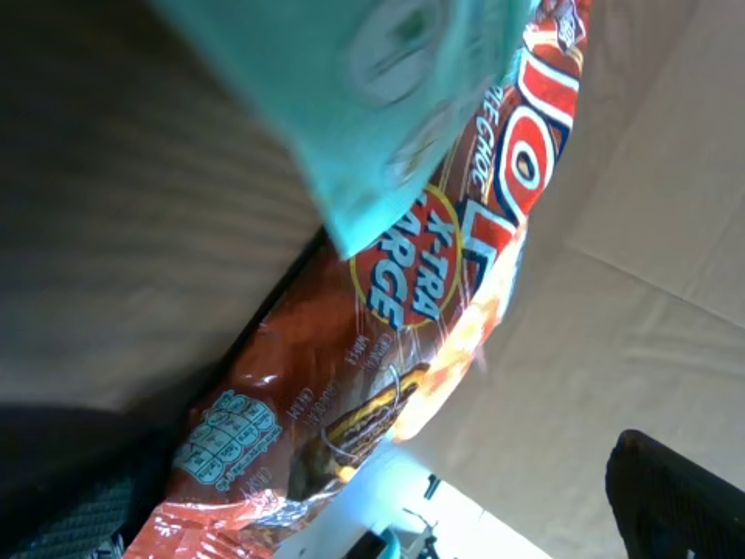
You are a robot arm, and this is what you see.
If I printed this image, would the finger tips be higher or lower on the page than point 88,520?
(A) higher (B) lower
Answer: A
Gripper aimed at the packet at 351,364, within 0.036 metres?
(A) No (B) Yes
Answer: B
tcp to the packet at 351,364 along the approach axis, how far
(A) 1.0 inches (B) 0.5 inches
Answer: B
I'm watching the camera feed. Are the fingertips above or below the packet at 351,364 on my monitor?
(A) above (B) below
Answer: B
